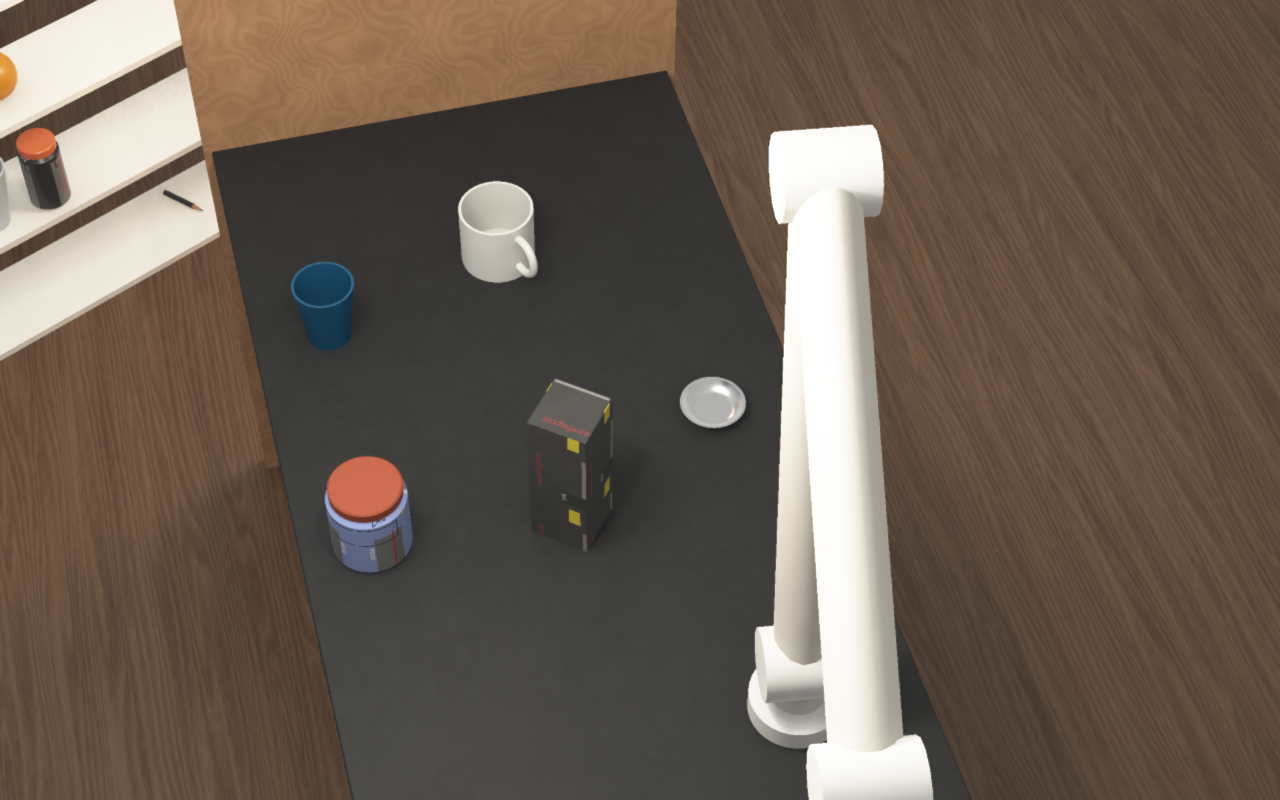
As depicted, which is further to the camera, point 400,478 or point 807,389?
point 400,478

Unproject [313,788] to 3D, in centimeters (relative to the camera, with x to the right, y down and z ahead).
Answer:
(-44.9, 53.4, 299.2)

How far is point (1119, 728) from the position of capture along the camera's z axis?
3067 millimetres

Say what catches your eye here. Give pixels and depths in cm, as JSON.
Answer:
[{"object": "mug", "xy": [497, 232], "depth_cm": 273.3}, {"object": "bowl", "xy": [712, 402], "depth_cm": 256.3}]

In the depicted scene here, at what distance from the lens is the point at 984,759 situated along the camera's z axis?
3.033 meters

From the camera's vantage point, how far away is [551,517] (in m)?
2.408

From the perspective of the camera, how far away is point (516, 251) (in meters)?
2.653

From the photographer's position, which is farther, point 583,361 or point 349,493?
point 583,361

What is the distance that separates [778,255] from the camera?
3637 millimetres

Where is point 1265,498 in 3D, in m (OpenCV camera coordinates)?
(0.956, 0.150, 3.327)

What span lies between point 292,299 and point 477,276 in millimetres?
228

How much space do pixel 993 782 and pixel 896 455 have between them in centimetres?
57.9

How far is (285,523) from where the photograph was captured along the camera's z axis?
10.747ft

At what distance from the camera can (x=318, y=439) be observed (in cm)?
252.6

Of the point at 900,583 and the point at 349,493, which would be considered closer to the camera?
the point at 349,493

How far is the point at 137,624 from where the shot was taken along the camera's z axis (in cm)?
315.8

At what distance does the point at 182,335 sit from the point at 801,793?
64.54 inches

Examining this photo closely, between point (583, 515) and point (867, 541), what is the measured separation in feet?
2.272
